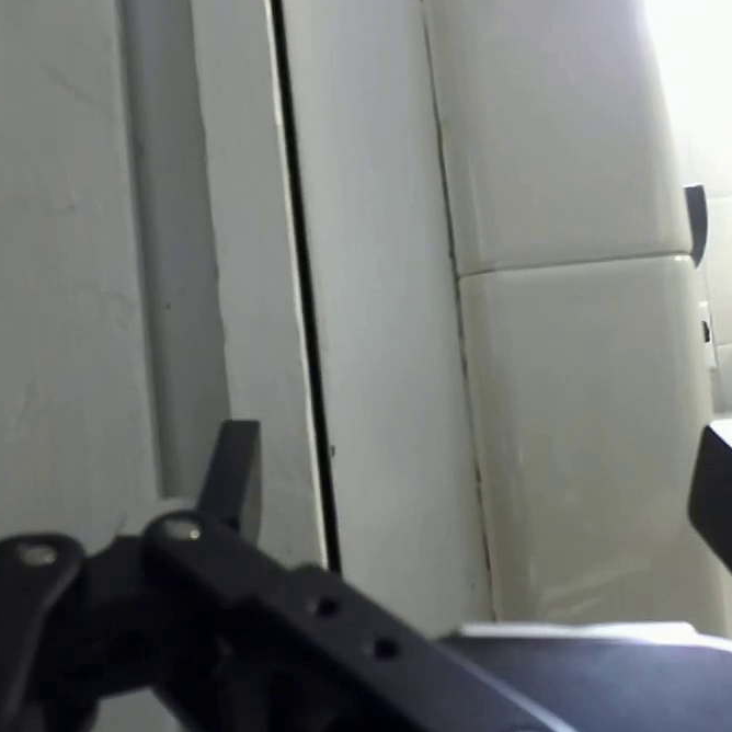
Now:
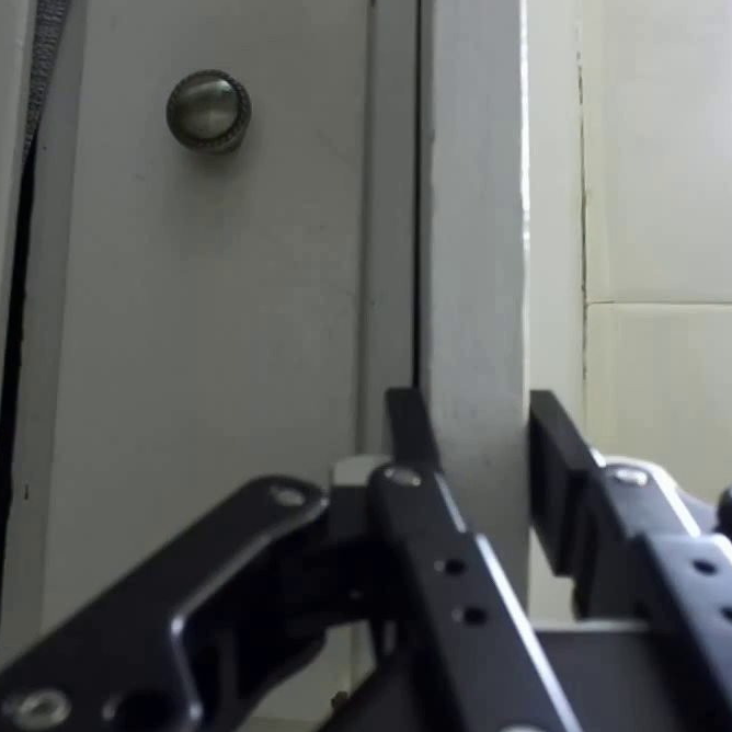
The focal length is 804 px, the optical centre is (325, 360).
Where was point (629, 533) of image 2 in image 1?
on the gripper
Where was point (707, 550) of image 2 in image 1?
on the gripper
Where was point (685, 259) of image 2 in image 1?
[582, 204]
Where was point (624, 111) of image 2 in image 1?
[481, 2]
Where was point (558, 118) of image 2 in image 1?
[392, 20]
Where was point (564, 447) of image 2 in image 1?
on the gripper
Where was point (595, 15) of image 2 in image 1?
out of view
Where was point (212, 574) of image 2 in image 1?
on the gripper
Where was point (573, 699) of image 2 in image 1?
on the gripper
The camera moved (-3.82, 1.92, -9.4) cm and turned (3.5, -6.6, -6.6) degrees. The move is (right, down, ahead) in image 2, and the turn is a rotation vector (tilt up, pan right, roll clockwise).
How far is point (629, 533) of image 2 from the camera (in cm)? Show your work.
Match in image 1: it moves with the camera, so can't triangulate
Estimated depth ≈ 11.5 cm
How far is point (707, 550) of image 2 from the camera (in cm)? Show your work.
Match in image 1: it moves with the camera, so can't triangulate
Estimated depth ≈ 10.2 cm
